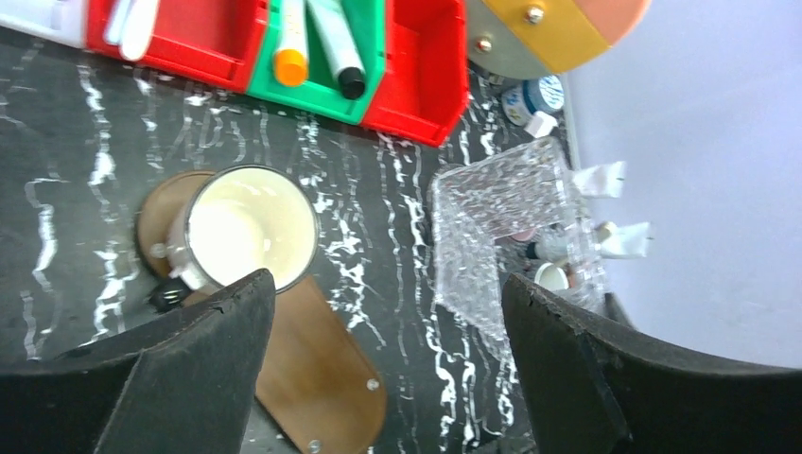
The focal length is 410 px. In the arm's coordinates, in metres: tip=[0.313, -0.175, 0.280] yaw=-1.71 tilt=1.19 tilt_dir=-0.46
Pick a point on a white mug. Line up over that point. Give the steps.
White mug: at (243, 229)
Going straight down, the gripper lands at: (206, 298)
Gap right in the image ≈ -0.009 m, after correcting for the viewing angle (in raw pixels, the point is right of the landing spot)
Gap up in the image ≈ 0.041 m
Image right, in the arm's axes = (cos(yaw), sin(yaw)) = (cos(-1.71), sin(-1.71)) = (-0.139, -0.990)
Image up, in the arm's axes = (-sin(yaw), cos(yaw)) = (0.990, -0.139)
Move = gap right · image right + gap up · image up = -0.009 · (-0.139, -0.990) + 0.041 · (0.990, -0.139) = (0.042, 0.003) m
New position = tip + move = (0.313, -0.175) + (0.042, 0.003) = (0.355, -0.172) m
Length of the move = √(0.042² + 0.003²) = 0.042 m
Already lined up (within 0.02 m)? 0.042 ≥ 0.02, so no
